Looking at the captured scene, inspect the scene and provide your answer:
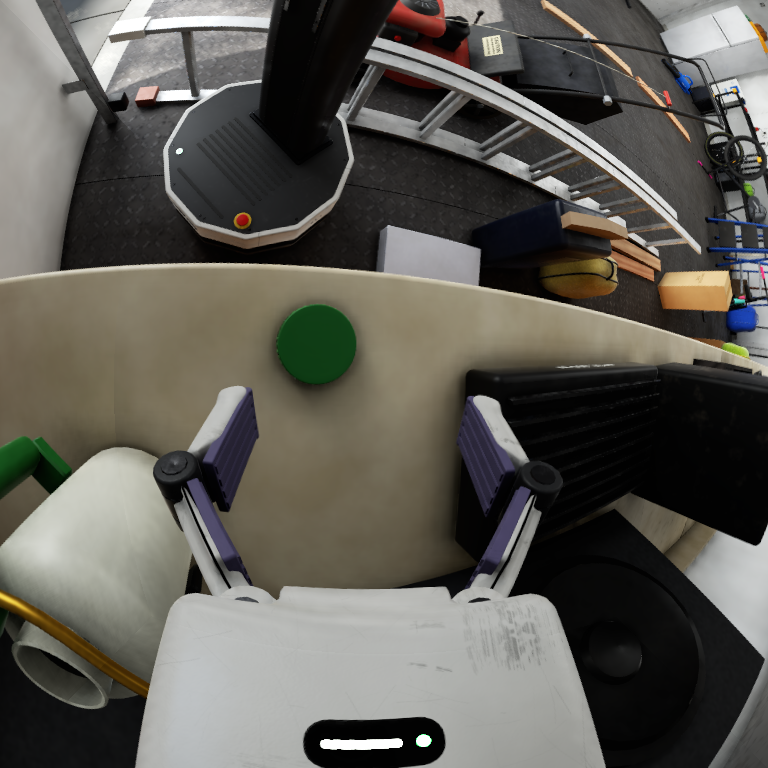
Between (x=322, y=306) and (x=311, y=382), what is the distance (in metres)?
0.059

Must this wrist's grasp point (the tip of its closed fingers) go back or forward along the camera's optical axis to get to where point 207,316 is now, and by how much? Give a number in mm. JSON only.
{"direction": "forward", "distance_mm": 107}

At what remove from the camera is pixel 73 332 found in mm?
199

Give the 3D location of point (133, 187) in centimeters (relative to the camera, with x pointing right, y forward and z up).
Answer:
(-87.2, 83.4, 68.4)

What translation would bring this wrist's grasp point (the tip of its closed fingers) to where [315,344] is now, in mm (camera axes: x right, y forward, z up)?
(-43, 123, 46)

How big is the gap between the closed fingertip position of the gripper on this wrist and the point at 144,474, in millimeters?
183

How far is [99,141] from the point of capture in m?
0.729

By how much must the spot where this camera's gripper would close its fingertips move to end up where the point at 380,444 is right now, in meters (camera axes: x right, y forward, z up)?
(0.007, 0.177, -0.040)

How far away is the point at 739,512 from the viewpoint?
291 millimetres

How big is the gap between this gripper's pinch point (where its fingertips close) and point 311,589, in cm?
8.4

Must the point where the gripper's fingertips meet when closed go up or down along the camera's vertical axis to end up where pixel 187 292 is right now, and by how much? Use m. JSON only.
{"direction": "up", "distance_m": 0.087}

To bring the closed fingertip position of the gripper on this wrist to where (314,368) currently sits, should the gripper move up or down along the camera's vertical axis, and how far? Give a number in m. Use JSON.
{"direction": "up", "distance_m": 0.027}

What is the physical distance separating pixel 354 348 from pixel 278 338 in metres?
0.060

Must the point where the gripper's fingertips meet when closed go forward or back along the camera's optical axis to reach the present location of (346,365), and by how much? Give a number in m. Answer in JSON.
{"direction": "forward", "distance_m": 0.134}

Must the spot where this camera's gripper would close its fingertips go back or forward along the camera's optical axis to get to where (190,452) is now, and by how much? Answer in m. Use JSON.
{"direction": "back", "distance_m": 0.042}

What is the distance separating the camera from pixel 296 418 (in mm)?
281

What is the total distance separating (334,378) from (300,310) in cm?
5.9

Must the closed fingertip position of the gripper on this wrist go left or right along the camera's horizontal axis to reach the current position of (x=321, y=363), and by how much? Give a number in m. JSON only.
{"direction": "left", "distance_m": 0.038}

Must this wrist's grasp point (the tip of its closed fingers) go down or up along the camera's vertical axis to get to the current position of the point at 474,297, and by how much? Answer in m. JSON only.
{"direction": "up", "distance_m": 0.101}

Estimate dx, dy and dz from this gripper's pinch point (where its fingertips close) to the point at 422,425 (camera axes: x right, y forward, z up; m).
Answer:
(0.046, 0.190, -0.024)
